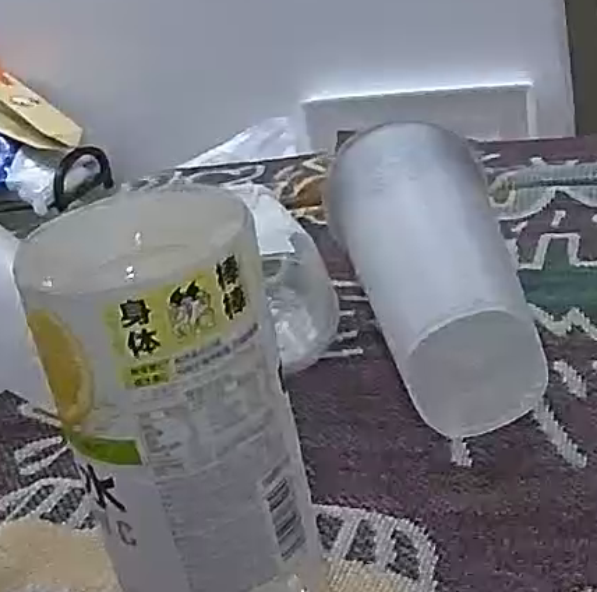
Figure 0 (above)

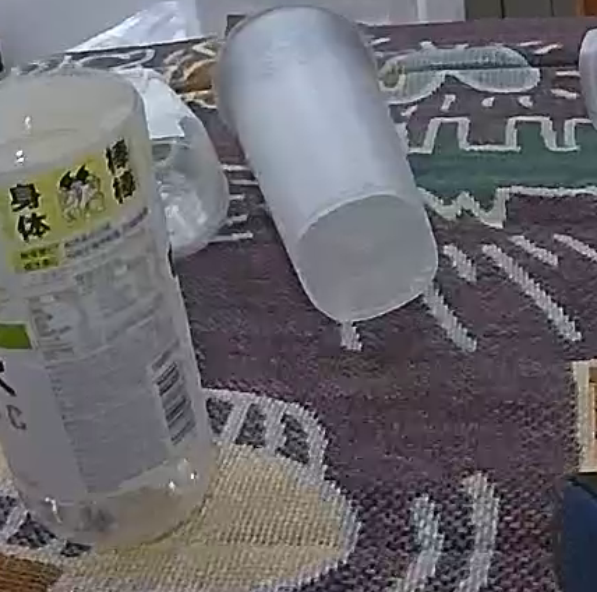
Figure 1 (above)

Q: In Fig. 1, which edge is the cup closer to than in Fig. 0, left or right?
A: Left.
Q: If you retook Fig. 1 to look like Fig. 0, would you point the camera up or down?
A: Up.
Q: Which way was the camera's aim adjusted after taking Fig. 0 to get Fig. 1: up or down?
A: Down.
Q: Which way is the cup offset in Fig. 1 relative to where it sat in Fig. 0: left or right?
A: Left.
